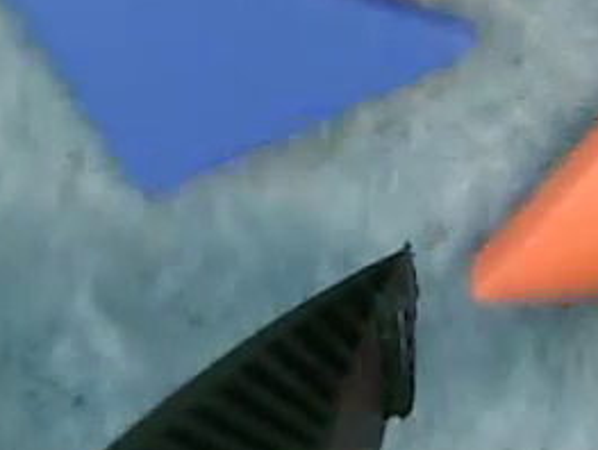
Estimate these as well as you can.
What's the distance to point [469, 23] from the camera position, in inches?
4.8 inches
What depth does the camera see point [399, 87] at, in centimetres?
12.2 centimetres
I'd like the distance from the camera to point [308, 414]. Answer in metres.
0.104 metres
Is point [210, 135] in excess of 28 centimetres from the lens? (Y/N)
N
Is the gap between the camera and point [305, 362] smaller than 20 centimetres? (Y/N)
Y
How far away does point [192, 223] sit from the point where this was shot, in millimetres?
147 millimetres
